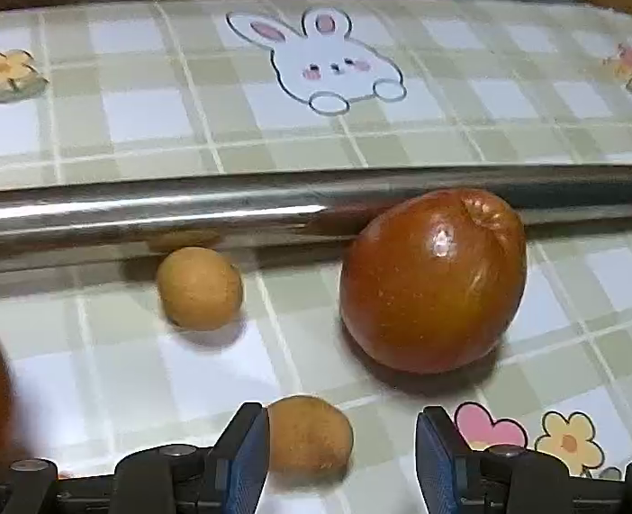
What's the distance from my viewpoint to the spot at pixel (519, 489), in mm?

89 mm

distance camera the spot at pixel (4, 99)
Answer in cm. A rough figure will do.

25 cm

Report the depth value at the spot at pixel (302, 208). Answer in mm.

226 mm

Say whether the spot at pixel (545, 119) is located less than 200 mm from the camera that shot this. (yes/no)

no

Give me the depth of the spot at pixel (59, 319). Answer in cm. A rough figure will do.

20 cm

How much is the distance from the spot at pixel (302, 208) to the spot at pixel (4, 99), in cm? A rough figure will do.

14 cm

